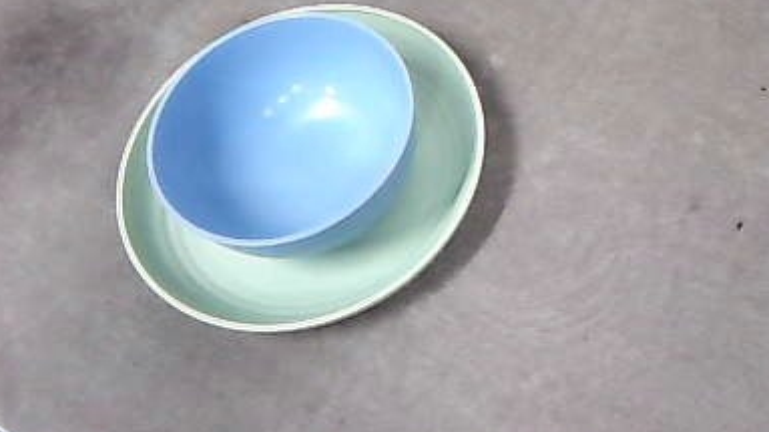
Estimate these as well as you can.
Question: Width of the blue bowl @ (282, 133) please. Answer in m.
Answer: Around 0.129m across.

